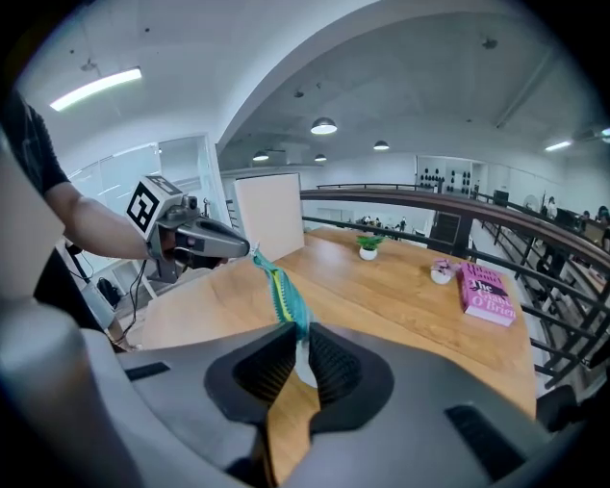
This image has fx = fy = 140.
More than 5 metres between the camera and the spot at pixel column 193, row 138? Write 1 for yes and 0 for no. -> 0
Which sits closer to the camera, the spot at pixel column 276, row 165 or the spot at pixel column 216, row 166, in this frame? Reply in plain English. -> The spot at pixel column 216, row 166, it seems.
Which one is farther, camera-wise: the spot at pixel column 395, row 162 or the spot at pixel column 211, row 170? Reply in plain English. -> The spot at pixel column 395, row 162, it's more distant.
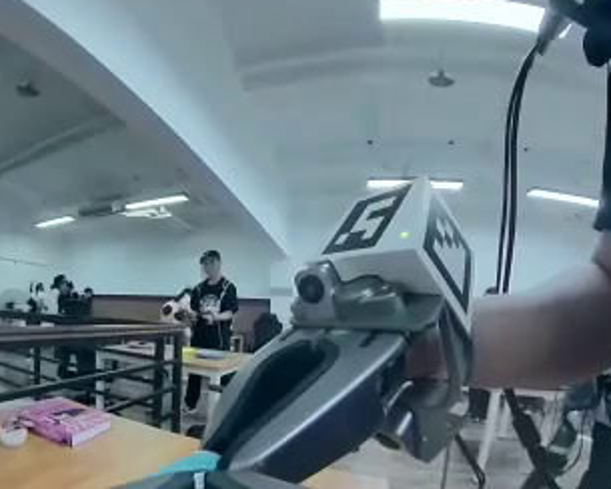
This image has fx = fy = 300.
More than 0.19 metres between the camera and the spot at pixel column 117, row 445? Write 1 for yes and 0 for no. -> 1
Which sits closer to the camera, the spot at pixel column 471, row 283 or the spot at pixel column 137, row 303, in this frame? Reply in plain English. -> The spot at pixel column 471, row 283, it seems.
Which one is farther, camera-wise: the spot at pixel column 361, row 69 or the spot at pixel column 275, row 111? Reply in plain English. -> The spot at pixel column 275, row 111, it's more distant.
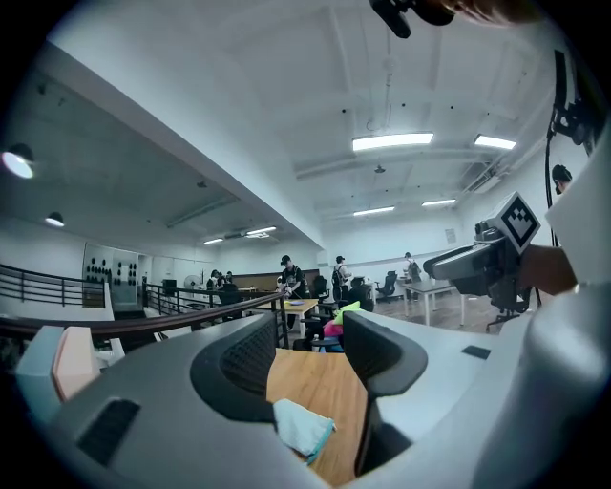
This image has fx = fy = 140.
More than 1 metre between the camera and the spot at pixel column 296, row 128? Write 1 for yes and 0 for no. -> 1
Which sits closer to the camera, the spot at pixel column 298, row 304 or the spot at pixel column 279, row 363, in this frame? Reply in plain English. -> The spot at pixel column 279, row 363, it seems.
Which one is farther, camera-wise: the spot at pixel column 315, row 287 or the spot at pixel column 290, row 282? Reply in plain English. -> The spot at pixel column 315, row 287, it's more distant.
